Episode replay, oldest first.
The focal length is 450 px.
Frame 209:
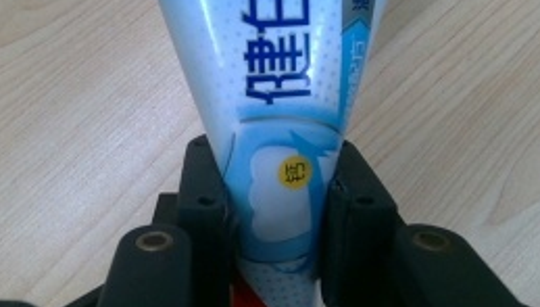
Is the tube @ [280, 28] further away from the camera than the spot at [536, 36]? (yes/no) no
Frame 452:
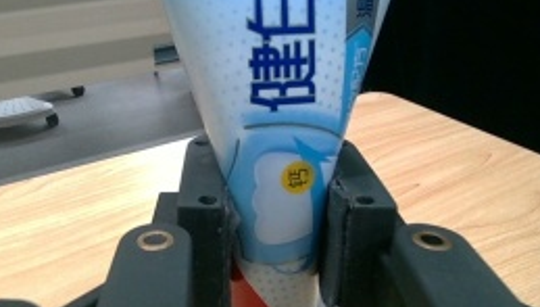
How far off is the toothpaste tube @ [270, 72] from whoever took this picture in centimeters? From the lens, the toothpaste tube @ [270, 72] is about 7.8 cm away.
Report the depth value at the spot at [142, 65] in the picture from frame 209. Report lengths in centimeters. The estimated depth of the spot at [142, 65] in the picture from frame 209 from the camera is 21.6 cm.
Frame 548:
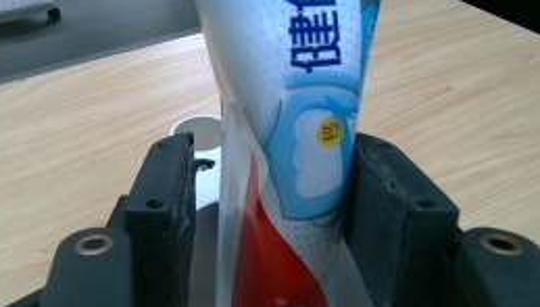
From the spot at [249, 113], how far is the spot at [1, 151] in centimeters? The spot at [249, 113] and the spot at [1, 151] sit about 27.5 cm from each other.
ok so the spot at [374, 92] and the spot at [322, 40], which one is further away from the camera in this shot In this photo, of the spot at [374, 92] and the spot at [322, 40], the more distant one is the spot at [374, 92].
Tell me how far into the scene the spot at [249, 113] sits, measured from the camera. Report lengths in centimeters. Measured from the camera, the spot at [249, 113] is 8.3 cm away.
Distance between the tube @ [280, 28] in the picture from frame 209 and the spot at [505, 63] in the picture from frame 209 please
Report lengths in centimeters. From the tube @ [280, 28] in the picture from frame 209 to the spot at [505, 63] in the picture from frame 209 it is 18.1 cm.
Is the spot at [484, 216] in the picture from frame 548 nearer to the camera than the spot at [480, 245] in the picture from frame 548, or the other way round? The spot at [480, 245] in the picture from frame 548 and the spot at [484, 216] in the picture from frame 548 differ in depth, and the closer of them is the spot at [480, 245] in the picture from frame 548.
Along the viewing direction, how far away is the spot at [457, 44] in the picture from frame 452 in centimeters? The spot at [457, 44] in the picture from frame 452 appears at a camera distance of 115.1 cm.
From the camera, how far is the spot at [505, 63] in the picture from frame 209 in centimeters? The spot at [505, 63] in the picture from frame 209 sits 22.1 cm from the camera.
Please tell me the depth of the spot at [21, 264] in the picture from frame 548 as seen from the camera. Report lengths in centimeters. The spot at [21, 264] in the picture from frame 548 has a depth from the camera of 22.4 cm.
